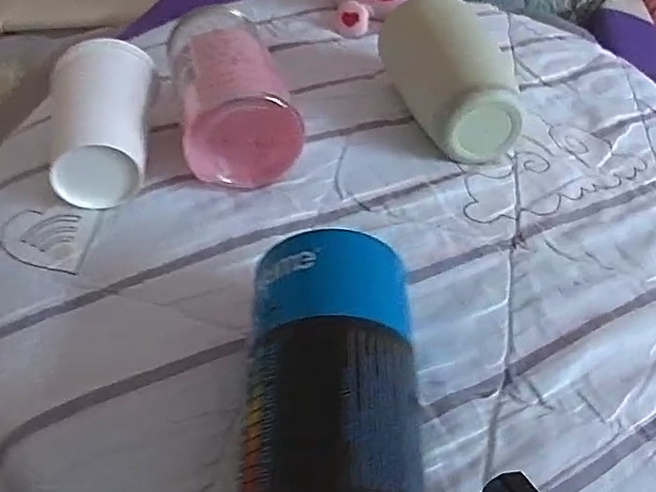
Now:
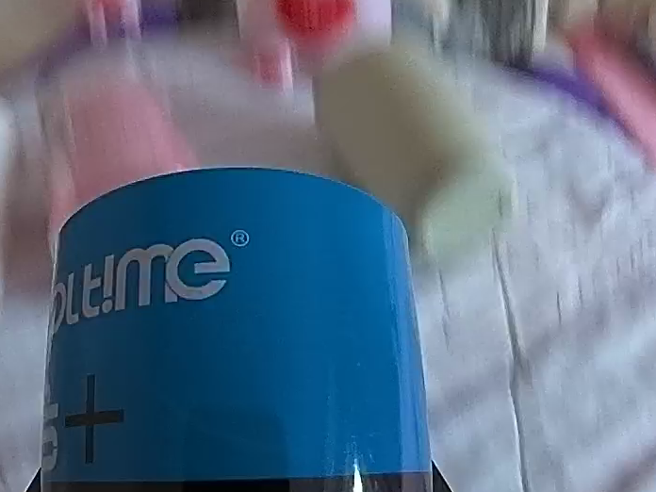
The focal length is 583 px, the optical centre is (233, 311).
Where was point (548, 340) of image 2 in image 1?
[546, 222]
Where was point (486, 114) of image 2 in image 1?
[532, 53]
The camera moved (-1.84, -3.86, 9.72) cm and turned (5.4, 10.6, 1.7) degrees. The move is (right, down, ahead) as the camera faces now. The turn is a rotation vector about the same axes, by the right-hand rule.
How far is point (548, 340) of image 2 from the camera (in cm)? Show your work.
Match in image 1: (546, 222)
Lens distortion: too large to triangulate
Depth by eye ≈ 22.7 cm
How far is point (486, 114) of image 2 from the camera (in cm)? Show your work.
Match in image 1: (532, 53)
Lens distortion: too large to triangulate
Depth by eye ≈ 37.4 cm
